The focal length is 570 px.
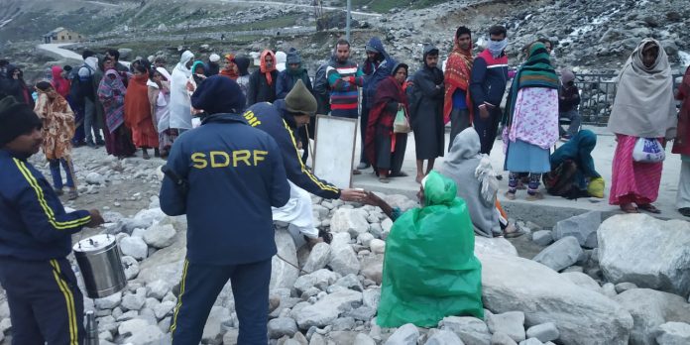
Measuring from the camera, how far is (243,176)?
2801 mm

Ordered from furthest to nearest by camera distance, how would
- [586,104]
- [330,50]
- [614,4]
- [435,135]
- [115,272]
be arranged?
[330,50] > [614,4] > [586,104] > [435,135] > [115,272]

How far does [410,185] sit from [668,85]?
2817mm

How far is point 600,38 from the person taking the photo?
60.4ft

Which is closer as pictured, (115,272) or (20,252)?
(20,252)

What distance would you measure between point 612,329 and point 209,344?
256cm

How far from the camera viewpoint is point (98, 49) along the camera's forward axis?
3975cm

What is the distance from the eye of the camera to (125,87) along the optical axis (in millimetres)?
9094

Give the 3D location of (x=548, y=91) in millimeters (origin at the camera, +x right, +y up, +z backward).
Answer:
(2075, 823, -5758)

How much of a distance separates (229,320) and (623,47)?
1619cm

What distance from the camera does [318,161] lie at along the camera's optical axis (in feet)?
21.1

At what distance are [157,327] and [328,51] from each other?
2465 cm

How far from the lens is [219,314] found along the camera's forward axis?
155 inches

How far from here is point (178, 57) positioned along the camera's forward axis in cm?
3297

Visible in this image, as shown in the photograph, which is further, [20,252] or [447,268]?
[447,268]

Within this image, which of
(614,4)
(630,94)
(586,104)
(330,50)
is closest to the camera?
(630,94)

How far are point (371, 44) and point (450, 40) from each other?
21.8m

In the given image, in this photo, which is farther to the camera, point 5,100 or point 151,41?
point 151,41

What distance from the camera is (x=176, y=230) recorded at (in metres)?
5.35

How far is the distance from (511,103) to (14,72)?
8.24 meters

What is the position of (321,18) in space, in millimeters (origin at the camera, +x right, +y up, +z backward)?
(-1381, 9136, -33500)

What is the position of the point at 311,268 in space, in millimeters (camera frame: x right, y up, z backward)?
(-277, -797, -4711)

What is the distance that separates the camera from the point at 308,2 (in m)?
53.2
